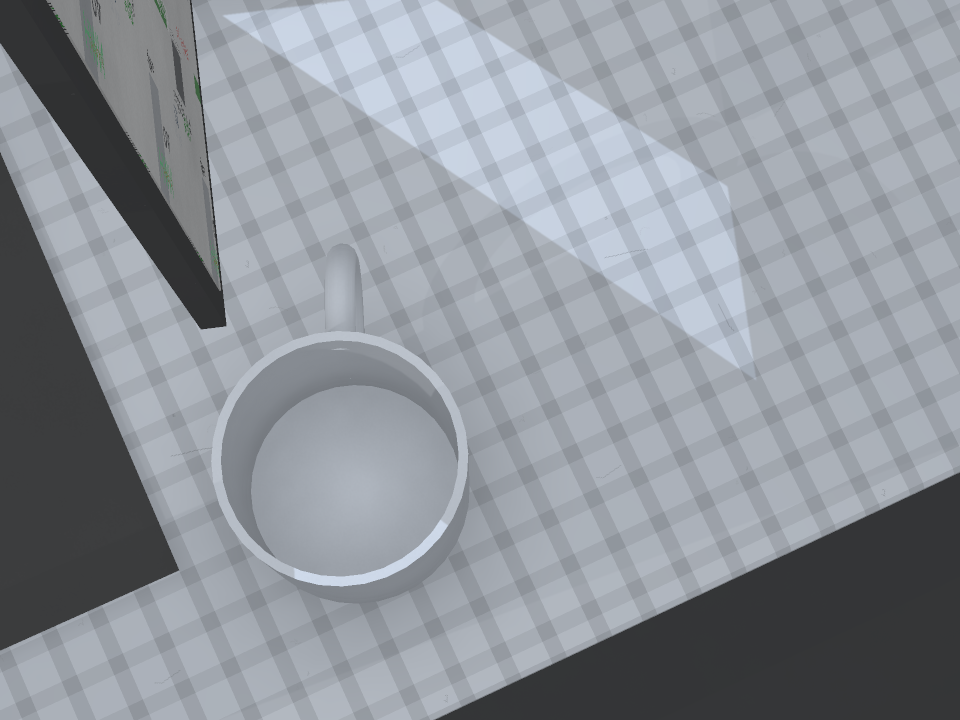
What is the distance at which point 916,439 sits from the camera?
77.3 cm

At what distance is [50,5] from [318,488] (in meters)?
0.383

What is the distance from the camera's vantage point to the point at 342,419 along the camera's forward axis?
2.528ft

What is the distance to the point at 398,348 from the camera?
0.683 metres

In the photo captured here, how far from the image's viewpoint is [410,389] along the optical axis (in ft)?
2.440

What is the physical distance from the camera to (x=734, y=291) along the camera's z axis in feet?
2.566

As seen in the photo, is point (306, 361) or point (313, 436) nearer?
point (306, 361)

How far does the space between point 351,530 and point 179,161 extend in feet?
0.695

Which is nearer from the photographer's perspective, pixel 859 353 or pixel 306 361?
pixel 306 361

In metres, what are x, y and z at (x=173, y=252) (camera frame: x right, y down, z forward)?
(-0.080, -0.028, 0.566)

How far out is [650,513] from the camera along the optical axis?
76.9 cm

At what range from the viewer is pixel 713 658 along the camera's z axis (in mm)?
1497

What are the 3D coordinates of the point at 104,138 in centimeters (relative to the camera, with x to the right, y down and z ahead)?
(-7.9, -4.6, 45.7)

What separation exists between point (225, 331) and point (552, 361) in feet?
0.385

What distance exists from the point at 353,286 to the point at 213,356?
96 mm

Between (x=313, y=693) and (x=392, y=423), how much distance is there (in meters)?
0.098

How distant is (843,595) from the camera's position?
150.4 cm

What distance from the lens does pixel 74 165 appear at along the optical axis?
2.592 feet

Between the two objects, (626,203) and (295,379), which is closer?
(295,379)

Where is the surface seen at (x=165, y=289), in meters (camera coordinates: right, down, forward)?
(-0.113, -0.025, 0.782)

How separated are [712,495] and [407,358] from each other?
0.145 m
